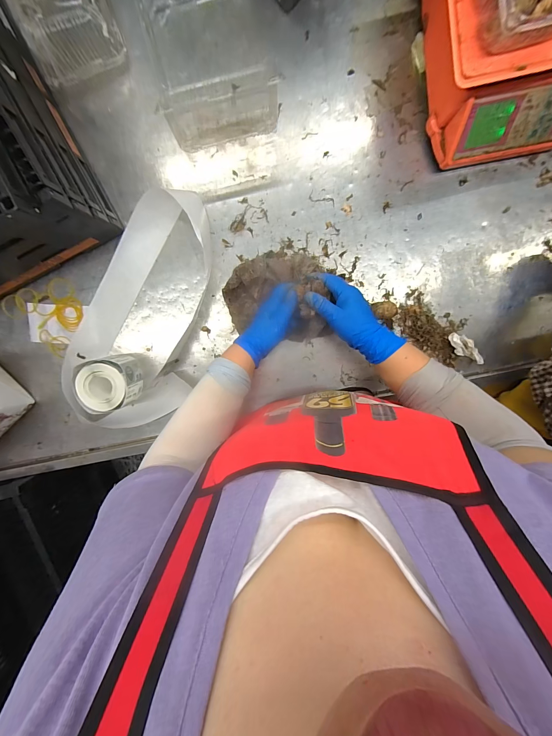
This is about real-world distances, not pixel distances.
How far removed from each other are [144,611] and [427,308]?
550 millimetres

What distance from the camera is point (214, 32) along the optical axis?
0.439 m

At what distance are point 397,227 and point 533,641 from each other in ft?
1.706

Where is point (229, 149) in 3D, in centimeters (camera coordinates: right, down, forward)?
(-7.6, -36.1, 46.8)

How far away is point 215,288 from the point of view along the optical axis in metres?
0.506

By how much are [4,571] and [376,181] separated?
1.239 m

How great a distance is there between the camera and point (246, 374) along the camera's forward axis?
0.420 metres

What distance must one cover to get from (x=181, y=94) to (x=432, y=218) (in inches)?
17.55

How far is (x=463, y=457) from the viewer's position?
0.716ft

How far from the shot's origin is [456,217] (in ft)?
1.599

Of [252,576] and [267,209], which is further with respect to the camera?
[267,209]

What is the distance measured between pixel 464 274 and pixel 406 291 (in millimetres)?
105

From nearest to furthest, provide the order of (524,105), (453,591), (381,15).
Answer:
(453,591), (524,105), (381,15)

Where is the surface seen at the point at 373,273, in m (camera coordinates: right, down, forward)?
(0.172, -0.166, 0.500)

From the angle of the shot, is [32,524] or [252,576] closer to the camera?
[252,576]

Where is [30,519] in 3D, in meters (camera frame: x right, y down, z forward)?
(-0.448, 0.278, 0.519)

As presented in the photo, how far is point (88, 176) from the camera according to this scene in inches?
17.56

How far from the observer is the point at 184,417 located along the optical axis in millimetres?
376

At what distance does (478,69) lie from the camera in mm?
345

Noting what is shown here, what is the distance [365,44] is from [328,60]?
0.200 ft

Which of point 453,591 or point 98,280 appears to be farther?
point 98,280

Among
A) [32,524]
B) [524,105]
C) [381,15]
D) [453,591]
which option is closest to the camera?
[453,591]

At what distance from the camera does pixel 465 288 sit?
507mm
